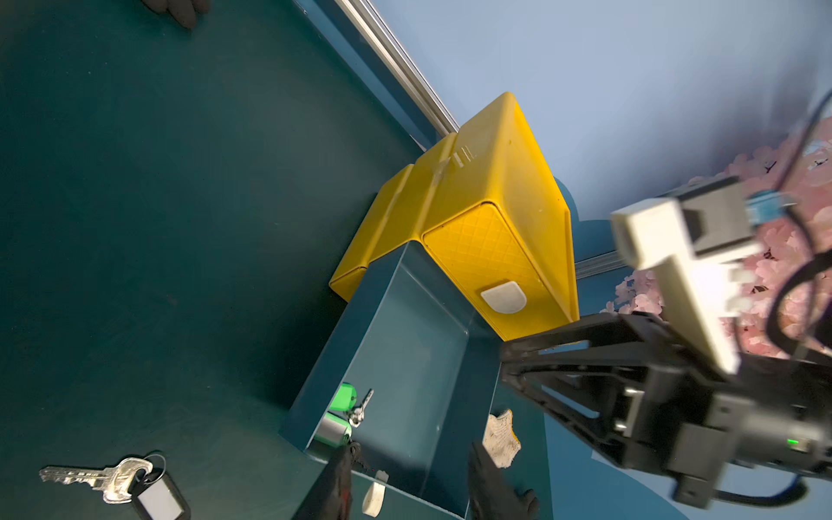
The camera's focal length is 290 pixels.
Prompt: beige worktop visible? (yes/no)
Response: No

Prompt: What move in the gripper's own frame would carry the fingertips to the black-and-white tag seen at (160, 500), in centimeters? No need to be exact. (Use 'null' if it's out of view.)
Response: 18 centimeters to the left, 13 centimeters down and 5 centimeters forward to reach the black-and-white tag seen at (160, 500).

